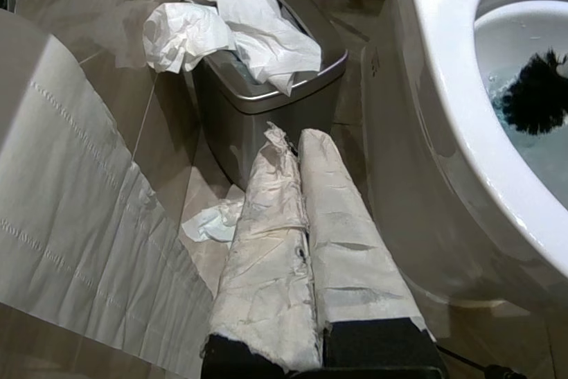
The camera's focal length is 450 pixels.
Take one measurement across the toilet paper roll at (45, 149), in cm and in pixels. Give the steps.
Real size: about 10.1 cm
Opposite edges: (0, 303), (73, 56)
Size in the image = sqrt((73 - 0)^2 + (303 - 56)^2) = 258 px
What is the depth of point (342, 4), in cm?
106.4
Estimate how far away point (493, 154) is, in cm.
37.5
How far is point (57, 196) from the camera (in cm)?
19.2
